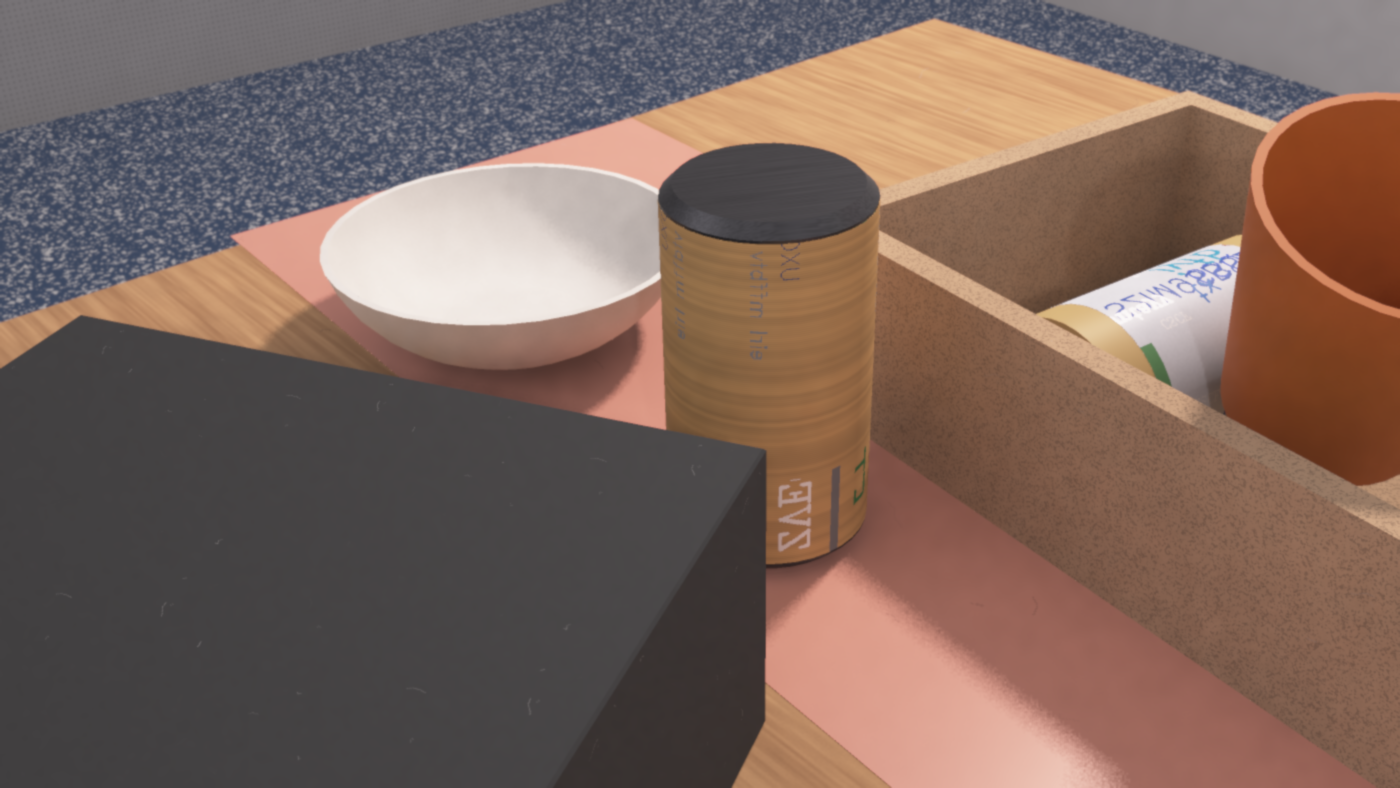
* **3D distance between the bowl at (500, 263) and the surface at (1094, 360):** 297 millimeters
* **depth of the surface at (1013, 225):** 604 millimeters
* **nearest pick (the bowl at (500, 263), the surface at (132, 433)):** the surface at (132, 433)
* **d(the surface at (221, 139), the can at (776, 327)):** 2798 millimeters
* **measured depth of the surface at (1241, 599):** 436 millimeters
